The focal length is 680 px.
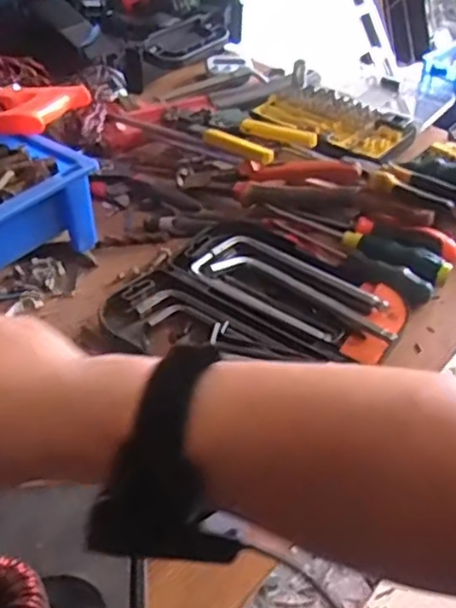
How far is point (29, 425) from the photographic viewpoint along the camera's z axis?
0.927 feet

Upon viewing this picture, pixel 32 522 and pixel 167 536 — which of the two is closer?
pixel 167 536

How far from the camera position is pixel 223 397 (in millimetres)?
268

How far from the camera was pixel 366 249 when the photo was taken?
638 mm

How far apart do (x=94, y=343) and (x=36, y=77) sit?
0.43 metres

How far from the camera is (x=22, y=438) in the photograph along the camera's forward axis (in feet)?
0.93

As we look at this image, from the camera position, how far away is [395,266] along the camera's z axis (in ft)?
2.00

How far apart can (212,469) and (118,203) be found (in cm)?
49.6

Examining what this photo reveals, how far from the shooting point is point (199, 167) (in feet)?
2.53

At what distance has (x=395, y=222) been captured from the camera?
0.68 metres

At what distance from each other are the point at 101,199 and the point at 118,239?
3.04 inches

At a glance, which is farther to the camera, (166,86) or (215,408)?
(166,86)

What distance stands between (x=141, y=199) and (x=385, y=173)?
25.8 centimetres

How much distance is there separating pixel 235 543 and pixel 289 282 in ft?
1.08

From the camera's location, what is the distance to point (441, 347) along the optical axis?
1.879ft

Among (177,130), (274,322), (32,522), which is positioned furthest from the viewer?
(177,130)

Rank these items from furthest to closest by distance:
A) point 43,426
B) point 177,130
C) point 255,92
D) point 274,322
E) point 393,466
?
1. point 255,92
2. point 177,130
3. point 274,322
4. point 43,426
5. point 393,466

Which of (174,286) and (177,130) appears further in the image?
(177,130)

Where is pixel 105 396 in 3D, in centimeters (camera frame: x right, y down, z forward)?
(-5.0, 3.8, 28.5)

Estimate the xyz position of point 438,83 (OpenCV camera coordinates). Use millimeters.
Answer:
(688, -719, 2142)

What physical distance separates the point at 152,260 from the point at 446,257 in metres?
0.28

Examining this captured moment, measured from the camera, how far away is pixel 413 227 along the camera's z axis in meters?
0.67

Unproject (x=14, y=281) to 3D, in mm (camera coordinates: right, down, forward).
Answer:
(-189, -20, 621)
